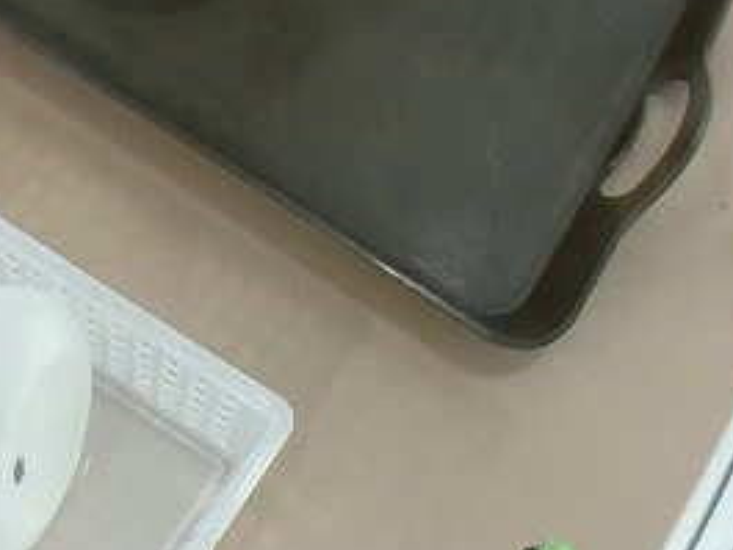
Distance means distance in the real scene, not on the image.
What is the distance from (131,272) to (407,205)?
0.415 feet

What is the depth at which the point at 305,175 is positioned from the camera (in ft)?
1.466

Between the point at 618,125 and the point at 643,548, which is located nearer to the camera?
the point at 643,548

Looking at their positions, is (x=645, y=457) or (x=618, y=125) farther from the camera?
(x=618, y=125)

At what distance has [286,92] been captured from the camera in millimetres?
460

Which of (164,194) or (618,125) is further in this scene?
(618,125)

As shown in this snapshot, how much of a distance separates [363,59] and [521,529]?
8.97 inches

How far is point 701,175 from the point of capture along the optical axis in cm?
49.4

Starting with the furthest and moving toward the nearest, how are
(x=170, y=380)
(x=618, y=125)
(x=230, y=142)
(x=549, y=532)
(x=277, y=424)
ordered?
(x=618, y=125)
(x=230, y=142)
(x=549, y=532)
(x=170, y=380)
(x=277, y=424)

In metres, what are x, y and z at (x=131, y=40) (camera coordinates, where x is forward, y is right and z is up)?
(0.456, -0.108, 0.112)

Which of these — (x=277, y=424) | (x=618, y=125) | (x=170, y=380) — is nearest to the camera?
(x=277, y=424)

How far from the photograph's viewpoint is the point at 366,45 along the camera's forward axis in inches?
18.80

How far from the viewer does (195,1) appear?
18.46 inches

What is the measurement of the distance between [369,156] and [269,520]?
0.556 ft

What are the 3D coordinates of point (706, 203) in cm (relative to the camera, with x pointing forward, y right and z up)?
(48.8, 17.3, 3.6)

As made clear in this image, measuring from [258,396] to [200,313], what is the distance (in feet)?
0.309

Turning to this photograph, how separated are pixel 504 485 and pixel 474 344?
6.3 cm

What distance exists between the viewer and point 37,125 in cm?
43.4

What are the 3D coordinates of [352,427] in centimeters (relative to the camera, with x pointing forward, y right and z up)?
(41.4, -0.5, -6.3)

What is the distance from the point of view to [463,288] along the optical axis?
44.2cm

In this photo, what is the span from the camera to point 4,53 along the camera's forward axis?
445 millimetres

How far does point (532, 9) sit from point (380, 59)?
0.091m

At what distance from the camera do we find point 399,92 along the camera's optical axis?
47.1 cm
